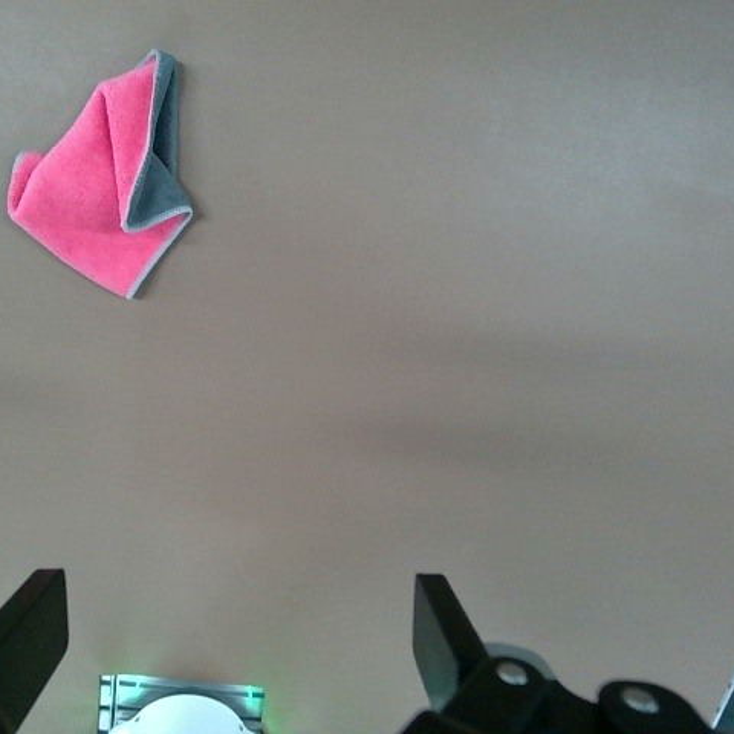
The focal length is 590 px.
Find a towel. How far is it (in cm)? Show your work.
Location: (103, 199)
Endpoints: (55, 253), (177, 88)
Size in the image = √((177 − 55)² + (253 − 88)²) = 205 px
Real size ≈ 17.8 cm
Distance = focal length × real size ÷ size in the image = 590 × 17.8 ÷ 205 = 51.2 cm
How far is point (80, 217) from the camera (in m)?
0.52
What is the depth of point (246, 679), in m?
0.70
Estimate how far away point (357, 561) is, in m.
0.66
